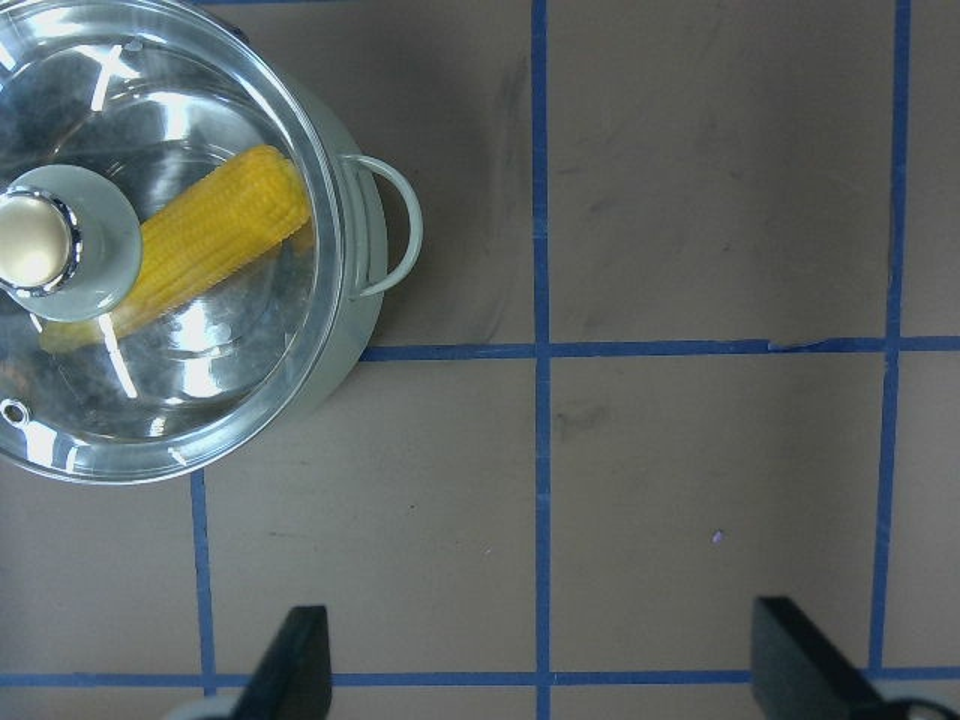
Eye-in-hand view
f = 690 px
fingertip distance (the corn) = 291 mm
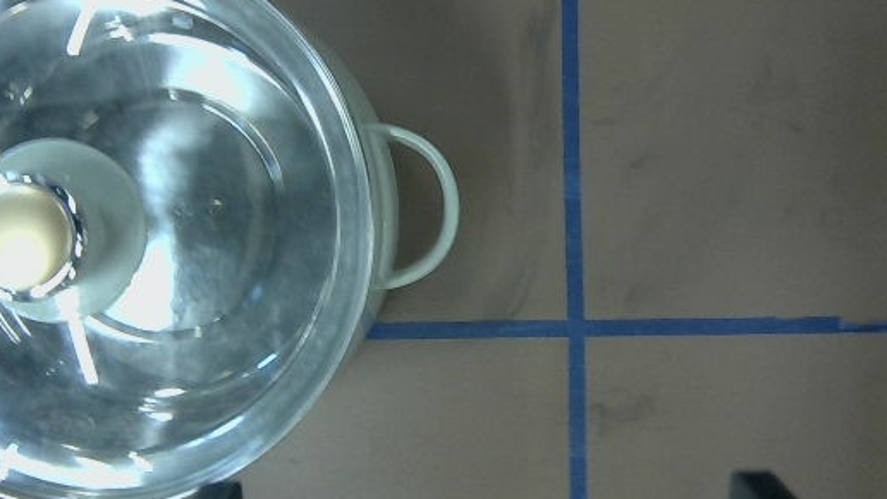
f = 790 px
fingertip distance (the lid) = 190 mm
